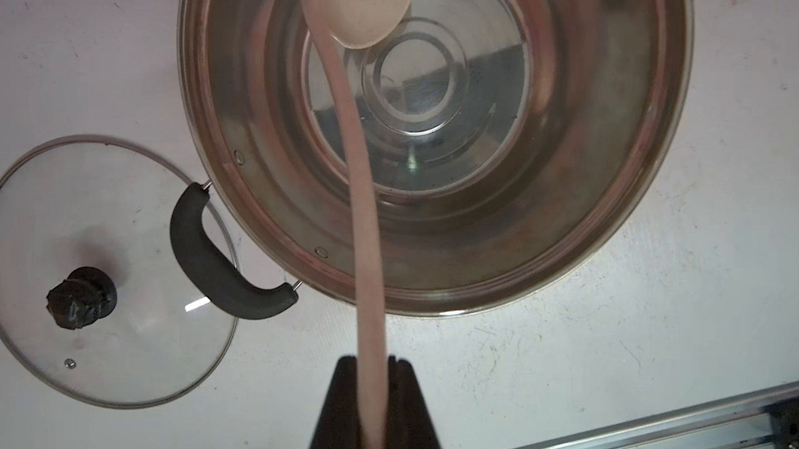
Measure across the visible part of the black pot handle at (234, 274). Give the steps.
Physical size ≈ 7.8 cm
Opposite edges: (174, 208), (271, 316)
Size in the image = sqrt((271 - 174)^2 + (316 - 208)^2) = 145 px
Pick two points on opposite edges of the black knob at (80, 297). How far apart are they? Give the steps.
Physical size ≈ 4.1 cm
Opposite edges: (69, 274), (93, 322)
Size in the image = sqrt((93 - 69)^2 + (322 - 274)^2) = 54 px
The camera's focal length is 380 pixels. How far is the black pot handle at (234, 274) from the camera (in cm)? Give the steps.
Distance from the camera = focal length * physical size / size in the image = 380 * 7.8 / 145 = 20.4 cm
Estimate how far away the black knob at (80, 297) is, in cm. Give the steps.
Distance from the camera = focal length * physical size / size in the image = 380 * 4.1 / 54 = 28.9 cm
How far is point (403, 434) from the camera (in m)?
0.069
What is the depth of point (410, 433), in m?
0.069
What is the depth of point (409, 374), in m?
0.088
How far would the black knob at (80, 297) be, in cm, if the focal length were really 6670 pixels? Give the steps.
Distance from the camera = focal length * physical size / size in the image = 6670 * 4.1 / 54 = 506.4 cm
